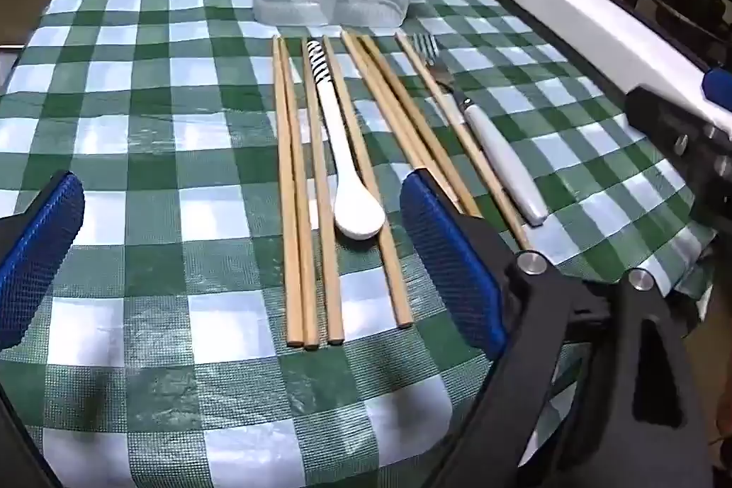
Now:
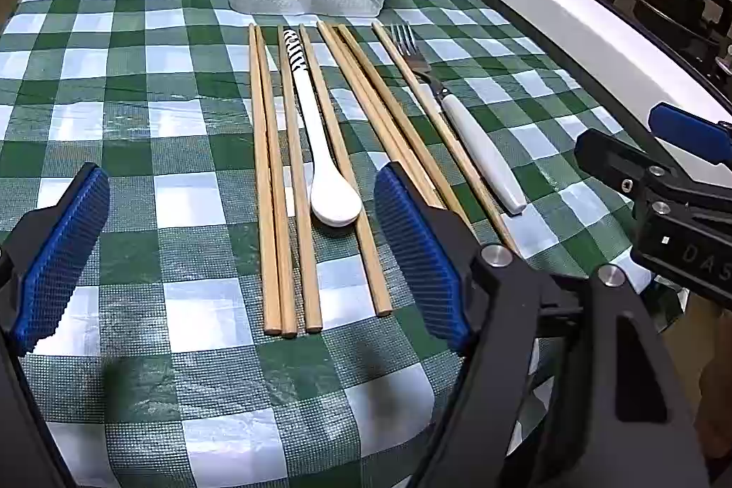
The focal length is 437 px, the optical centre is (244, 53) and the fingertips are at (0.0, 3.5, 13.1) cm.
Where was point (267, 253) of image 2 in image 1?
[290, 266]
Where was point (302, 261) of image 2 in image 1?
[325, 273]
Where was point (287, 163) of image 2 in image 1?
[311, 176]
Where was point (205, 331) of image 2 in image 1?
[228, 342]
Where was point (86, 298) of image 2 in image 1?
[110, 310]
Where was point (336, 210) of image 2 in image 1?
[360, 223]
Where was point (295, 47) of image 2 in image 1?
[319, 59]
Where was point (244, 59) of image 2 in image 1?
[268, 71]
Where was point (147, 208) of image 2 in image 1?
[171, 221]
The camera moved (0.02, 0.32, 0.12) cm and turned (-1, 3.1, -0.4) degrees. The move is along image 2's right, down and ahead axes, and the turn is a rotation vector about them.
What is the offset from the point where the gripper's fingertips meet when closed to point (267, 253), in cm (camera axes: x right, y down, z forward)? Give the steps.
Match in image 1: (290, 266)
Lens distortion: too large to triangulate
Estimated depth ~ 17.0 cm
Right of the camera ~ 0.9 cm
Down from the camera ~ 8.4 cm
From the fingertips = (right, down, depth) - fingertips = (0.9, 8.4, 17.0) - (0.0, 3.5, 13.1) = (0.9, 4.9, 3.9) cm
Between the fingers? no
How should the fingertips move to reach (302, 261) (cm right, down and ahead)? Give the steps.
Match in image 1: (325, 273)
Lens distortion: too large to triangulate
Estimated depth ~ 16.9 cm
Right of the camera ~ 2.4 cm
Down from the camera ~ 8.8 cm
From the fingertips = (right, down, depth) - fingertips = (2.4, 8.8, 16.9) - (0.0, 3.5, 13.1) = (2.4, 5.3, 3.8) cm
Between the fingers? no
